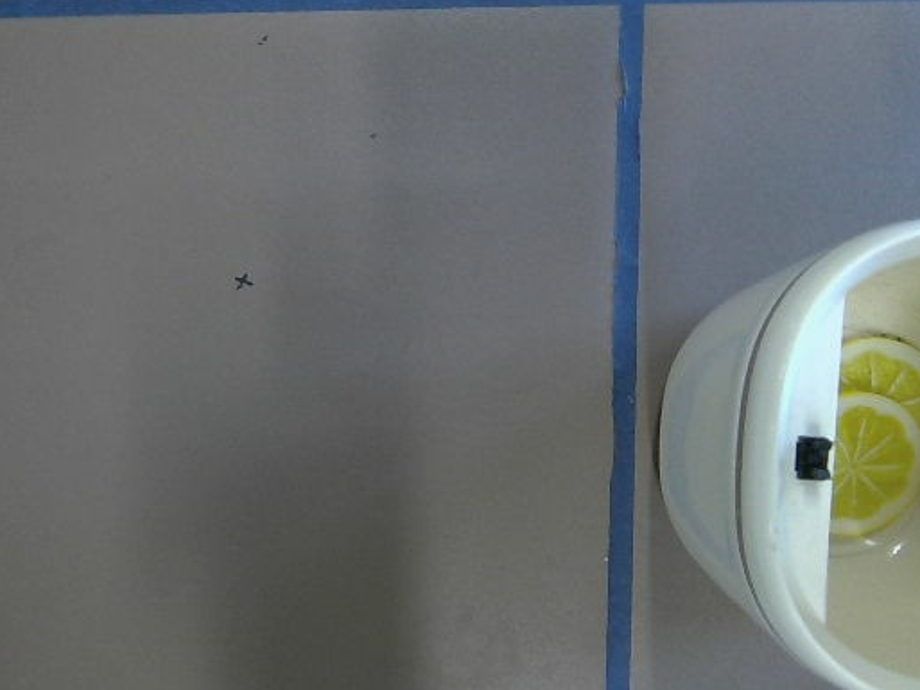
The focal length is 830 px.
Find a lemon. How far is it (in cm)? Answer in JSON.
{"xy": [877, 457], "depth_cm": 34.5}
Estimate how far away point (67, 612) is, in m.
0.379
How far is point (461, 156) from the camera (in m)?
0.364
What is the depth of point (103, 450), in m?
0.377
